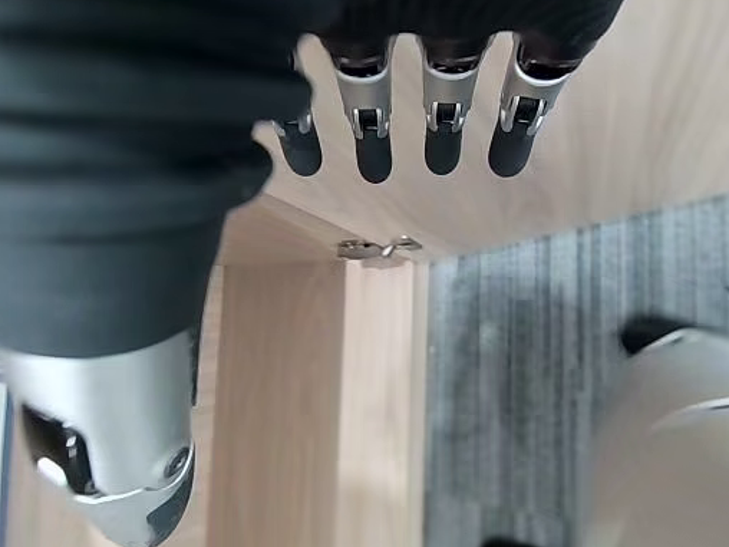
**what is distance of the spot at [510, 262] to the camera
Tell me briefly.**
The camera sees the spot at [510, 262] at a depth of 25.0 in.

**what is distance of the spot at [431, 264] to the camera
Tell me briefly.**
The camera sees the spot at [431, 264] at a depth of 26.7 in.

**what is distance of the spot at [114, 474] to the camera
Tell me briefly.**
The camera sees the spot at [114, 474] at a depth of 2.6 in.

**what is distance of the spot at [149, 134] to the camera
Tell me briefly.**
The camera sees the spot at [149, 134] at a depth of 1.9 in.

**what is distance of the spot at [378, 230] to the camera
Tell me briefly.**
The camera sees the spot at [378, 230] at a depth of 19.2 in.

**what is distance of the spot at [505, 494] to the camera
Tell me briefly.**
The camera sees the spot at [505, 494] at a depth of 23.8 in.

